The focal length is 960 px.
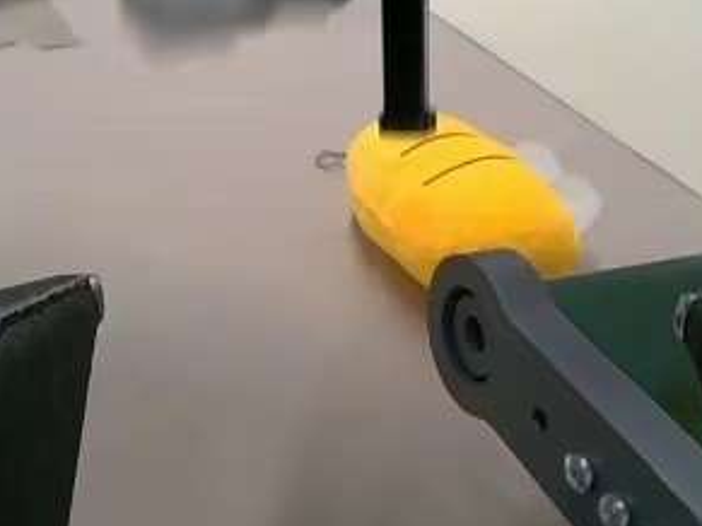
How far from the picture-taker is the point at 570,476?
0.192m

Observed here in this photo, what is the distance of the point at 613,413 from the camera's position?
0.606ft

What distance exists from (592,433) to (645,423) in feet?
0.033

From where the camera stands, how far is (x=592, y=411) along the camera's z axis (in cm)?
18.6

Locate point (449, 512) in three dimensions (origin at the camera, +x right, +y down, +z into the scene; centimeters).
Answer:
(2.5, 6.4, 24.6)

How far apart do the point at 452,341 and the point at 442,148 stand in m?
0.122

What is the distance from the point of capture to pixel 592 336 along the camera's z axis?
0.213 meters

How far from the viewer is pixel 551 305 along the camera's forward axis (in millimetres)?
212

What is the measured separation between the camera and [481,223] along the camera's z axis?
30.8 cm

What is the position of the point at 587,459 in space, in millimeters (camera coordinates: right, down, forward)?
(47, 39, 189)

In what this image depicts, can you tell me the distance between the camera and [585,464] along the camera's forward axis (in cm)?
18.8

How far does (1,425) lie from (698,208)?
0.402 m

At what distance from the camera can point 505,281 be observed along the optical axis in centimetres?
21.7

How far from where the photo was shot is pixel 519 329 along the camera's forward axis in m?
0.204

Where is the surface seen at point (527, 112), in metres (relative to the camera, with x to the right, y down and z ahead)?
(0.093, -0.080, 0.510)
